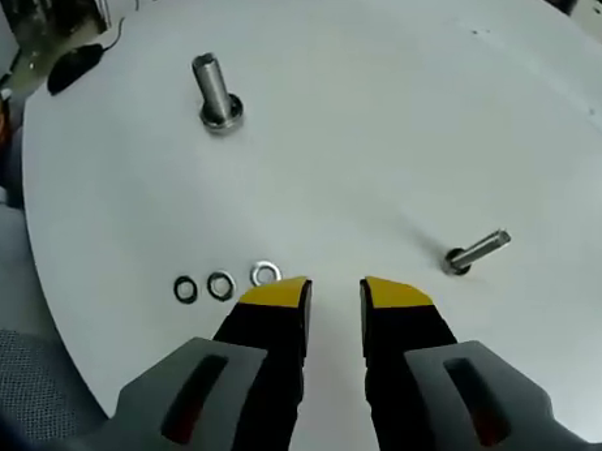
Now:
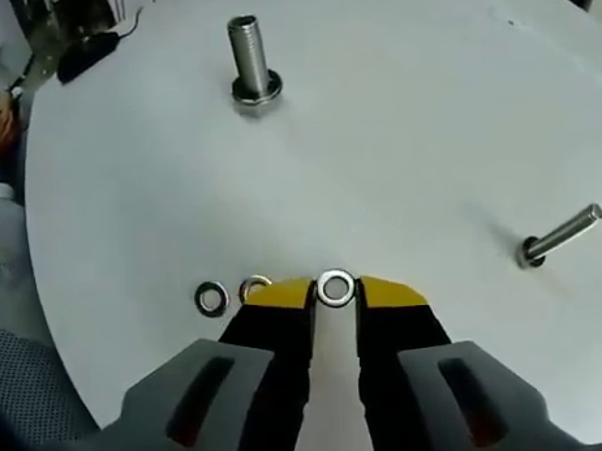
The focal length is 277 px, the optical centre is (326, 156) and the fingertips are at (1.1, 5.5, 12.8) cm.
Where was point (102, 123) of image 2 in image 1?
[91, 137]
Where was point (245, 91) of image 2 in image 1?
[211, 116]
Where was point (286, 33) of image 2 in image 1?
[254, 48]
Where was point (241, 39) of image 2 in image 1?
[204, 76]
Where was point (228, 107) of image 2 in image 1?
[197, 127]
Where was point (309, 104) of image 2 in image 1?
[270, 123]
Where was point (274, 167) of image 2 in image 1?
[235, 182]
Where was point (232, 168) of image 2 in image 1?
[201, 183]
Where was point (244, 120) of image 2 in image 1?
[211, 140]
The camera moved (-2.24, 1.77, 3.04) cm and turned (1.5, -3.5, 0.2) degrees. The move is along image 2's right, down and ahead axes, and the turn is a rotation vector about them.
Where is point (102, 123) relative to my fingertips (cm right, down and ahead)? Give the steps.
Match in image 1: (91, 137)
Lens distortion: too large to triangulate
Estimated depth ~ 19.2 cm
Right of the camera ~ -20.7 cm
Down from the camera ~ -3.1 cm
Offset = (right, down, depth) - fingertips = (-20.7, -3.1, 19.2) - (1.1, 5.5, 12.8) = (-21.8, -8.6, 6.4) cm
Is that point where the fingertips would close? no
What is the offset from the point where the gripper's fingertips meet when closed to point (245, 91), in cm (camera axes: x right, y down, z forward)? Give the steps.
Match in image 1: (211, 116)
Lens distortion: small
Without the rotation = (211, 116) rotated by (-1.5, 3.5, -0.2) degrees = (231, 125)
Parallax in y = 125 - 91 = 34 px
Pixels from centre = 125 - 156 = -31 px
Depth = (focal length * move down - pixels from centre * move ahead) / parallax = (277 * 1.77 - (-31) * 3.04) / 34 = (490.29 - (-94.24)) / 34 = 584.53 / 34 = 17.2 cm
Right of the camera ~ -5.3 cm
Down from the camera ~ -4.2 cm
Offset = (right, down, depth) - fingertips = (-5.3, -4.2, 17.2) - (1.1, 5.5, 12.8) = (-6.4, -9.7, 4.4) cm
Is that point where the fingertips would close? no
